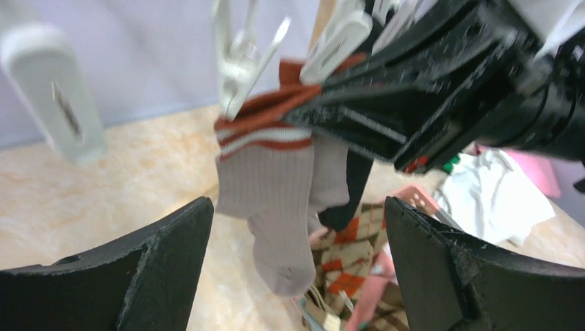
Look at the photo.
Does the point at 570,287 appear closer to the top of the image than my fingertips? no
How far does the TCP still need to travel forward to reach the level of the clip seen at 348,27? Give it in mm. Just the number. 68
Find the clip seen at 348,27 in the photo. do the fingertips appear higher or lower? lower
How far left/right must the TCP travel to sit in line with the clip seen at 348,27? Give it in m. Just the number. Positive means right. 0.026
